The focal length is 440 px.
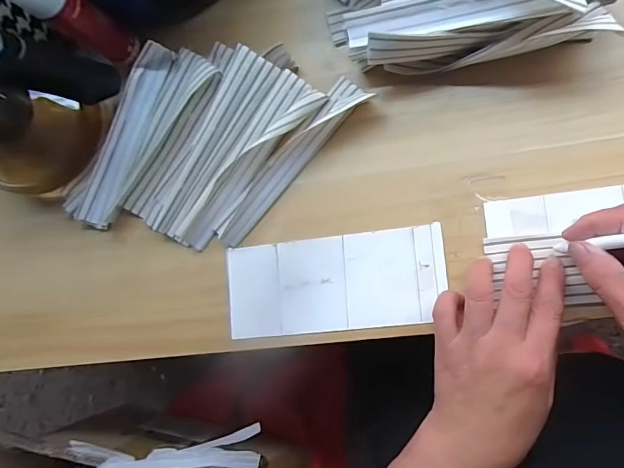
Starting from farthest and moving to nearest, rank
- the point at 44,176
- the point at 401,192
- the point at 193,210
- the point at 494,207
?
the point at 44,176, the point at 193,210, the point at 401,192, the point at 494,207

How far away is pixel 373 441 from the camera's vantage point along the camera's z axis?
0.479 m

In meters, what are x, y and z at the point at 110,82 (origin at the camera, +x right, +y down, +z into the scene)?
(-0.171, -0.132, 0.410)

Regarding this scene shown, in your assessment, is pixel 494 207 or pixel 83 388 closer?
pixel 494 207

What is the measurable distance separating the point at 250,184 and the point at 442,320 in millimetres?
194

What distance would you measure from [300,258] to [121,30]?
0.267m

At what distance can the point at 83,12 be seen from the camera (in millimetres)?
390

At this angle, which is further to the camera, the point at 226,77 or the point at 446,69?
the point at 226,77

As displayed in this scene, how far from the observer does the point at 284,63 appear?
370 millimetres

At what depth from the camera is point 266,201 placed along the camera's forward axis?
1.248 ft

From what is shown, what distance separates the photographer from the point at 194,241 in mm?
401

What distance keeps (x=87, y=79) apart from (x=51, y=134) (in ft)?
0.245

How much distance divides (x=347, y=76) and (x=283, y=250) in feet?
0.513

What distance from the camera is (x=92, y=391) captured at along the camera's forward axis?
139.6cm

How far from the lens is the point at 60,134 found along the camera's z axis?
441mm

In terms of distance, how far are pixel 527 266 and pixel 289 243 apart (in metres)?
0.191

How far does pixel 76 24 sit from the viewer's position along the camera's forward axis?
389 mm

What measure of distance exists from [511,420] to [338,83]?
0.285 m

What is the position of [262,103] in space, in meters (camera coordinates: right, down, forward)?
(-0.039, -0.110, 0.377)

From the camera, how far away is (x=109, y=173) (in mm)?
430

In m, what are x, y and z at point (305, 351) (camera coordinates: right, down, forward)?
(-0.006, 0.171, 0.652)

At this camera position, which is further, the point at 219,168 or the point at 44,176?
the point at 44,176

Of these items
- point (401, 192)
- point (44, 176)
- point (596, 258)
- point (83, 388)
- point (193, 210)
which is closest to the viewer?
point (596, 258)
